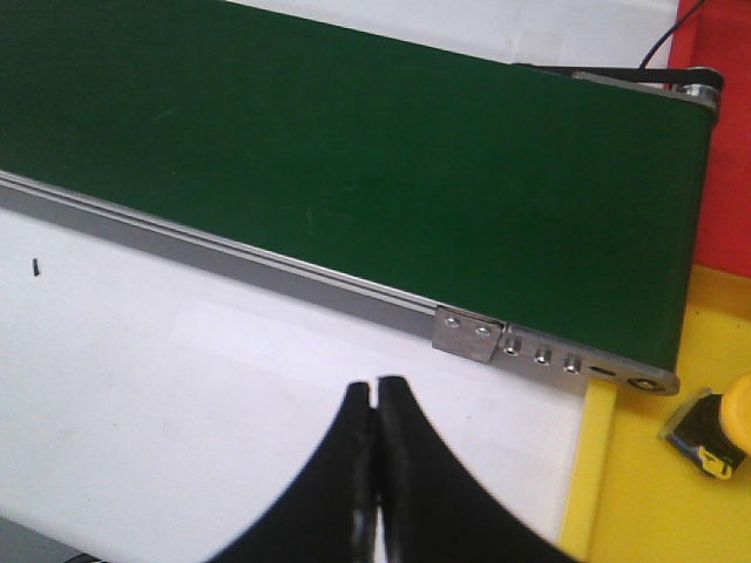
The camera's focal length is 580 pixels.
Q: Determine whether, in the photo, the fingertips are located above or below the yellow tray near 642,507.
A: Above
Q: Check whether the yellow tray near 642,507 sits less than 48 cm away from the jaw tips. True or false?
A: True
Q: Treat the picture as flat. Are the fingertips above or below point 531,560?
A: Above
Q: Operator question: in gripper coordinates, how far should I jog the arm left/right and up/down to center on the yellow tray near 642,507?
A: Right: 13.6 cm, down: 15.1 cm
